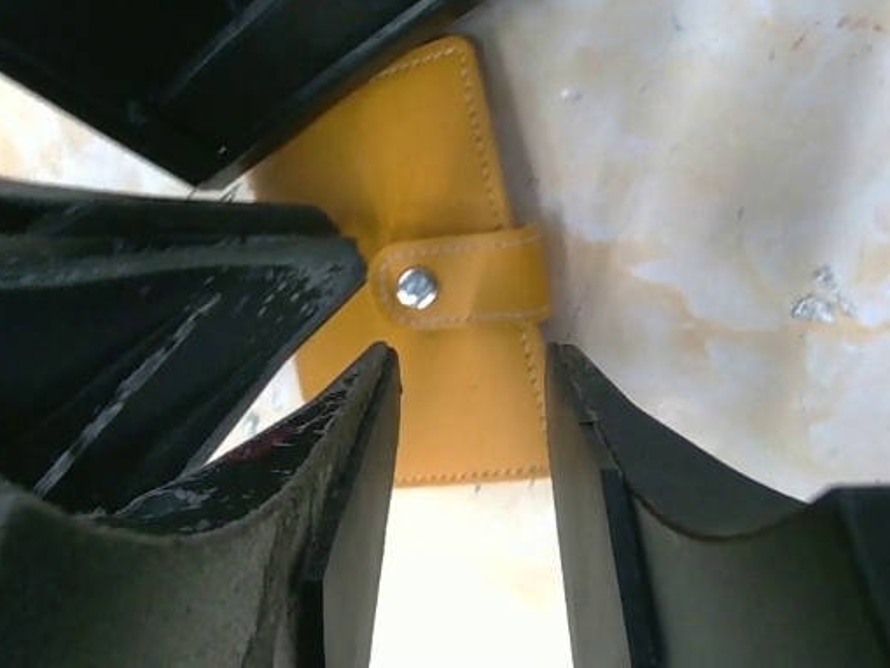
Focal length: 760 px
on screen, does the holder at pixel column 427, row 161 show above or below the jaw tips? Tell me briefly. In the shot, the holder at pixel column 427, row 161 is above the jaw tips.
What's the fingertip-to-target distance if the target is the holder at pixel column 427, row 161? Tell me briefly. 0.052 m in a straight line.
